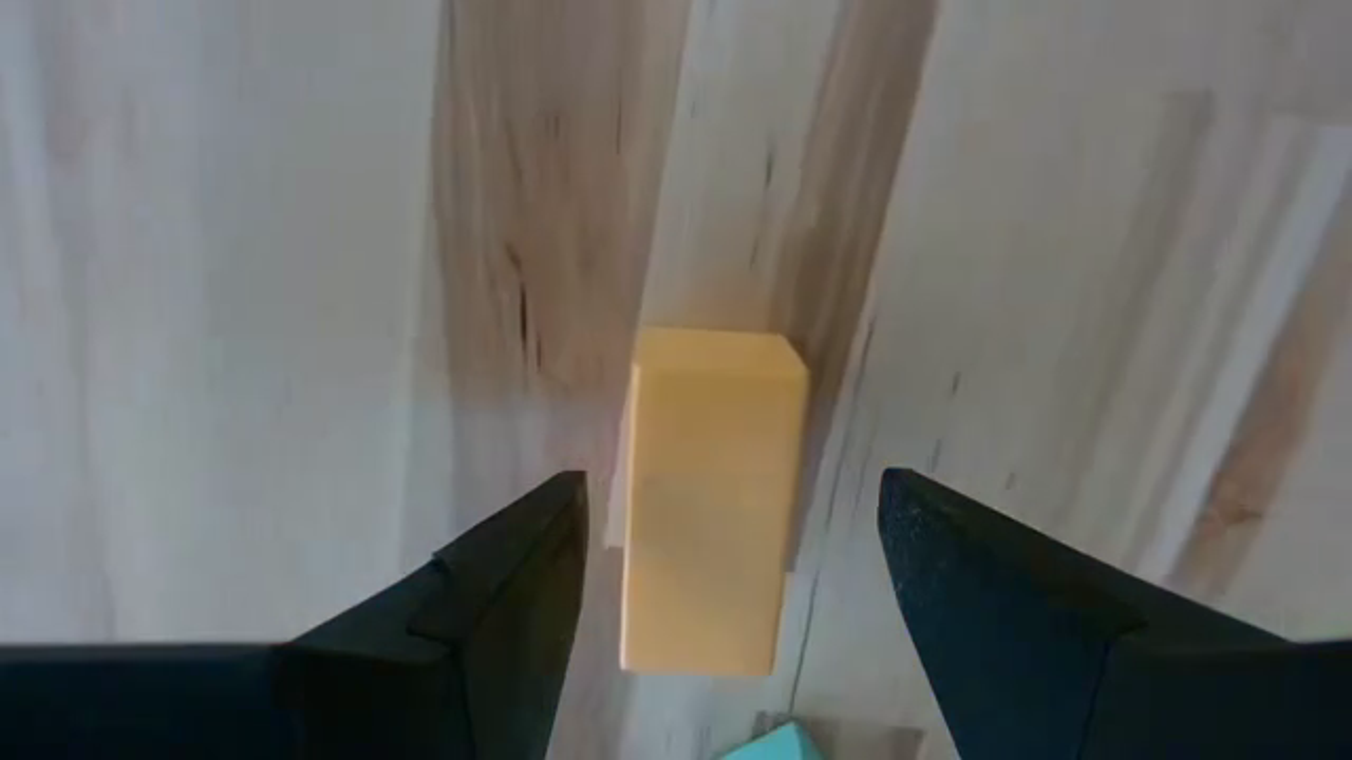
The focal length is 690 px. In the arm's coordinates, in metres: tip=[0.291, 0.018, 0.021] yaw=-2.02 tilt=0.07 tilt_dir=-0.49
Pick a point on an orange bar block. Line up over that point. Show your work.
Orange bar block: at (721, 381)
Where the gripper would land: (740, 486)
Gap right in the image ~ -0.003 m
Gap up in the image ~ 0.018 m
Image right, in the arm's axes = (cos(yaw), sin(yaw)) = (cos(-2.02), sin(-2.02)) = (-0.434, -0.901)
Image up, in the arm's axes = (-sin(yaw), cos(yaw)) = (0.901, -0.434)
Move = gap right * image right + gap up * image up = -0.003 * (-0.434, -0.901) + 0.018 * (0.901, -0.434) = (0.018, -0.005) m
Target = tip + move = (0.291, 0.018) + (0.018, -0.005) = (0.309, 0.013) m
Length of the move = sqrt(0.018**2 + (-0.005)**2) = 0.019 m
Already lined up (within 0.02 m)? 0.019 < 0.02, so yes
